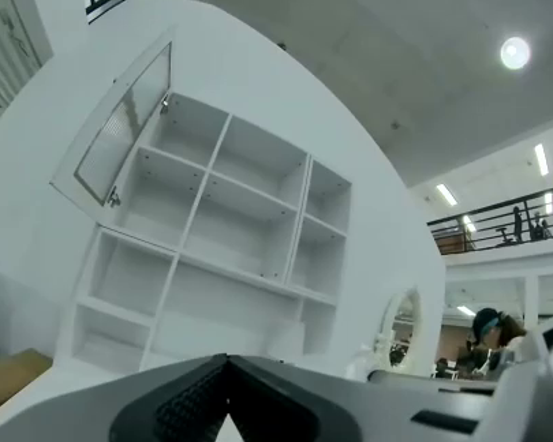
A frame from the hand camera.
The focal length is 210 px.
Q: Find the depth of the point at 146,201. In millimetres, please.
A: 819 mm
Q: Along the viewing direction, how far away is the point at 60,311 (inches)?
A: 19 in
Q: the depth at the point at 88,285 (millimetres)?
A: 479 mm
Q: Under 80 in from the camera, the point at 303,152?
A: Yes
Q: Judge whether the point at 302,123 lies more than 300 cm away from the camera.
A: No
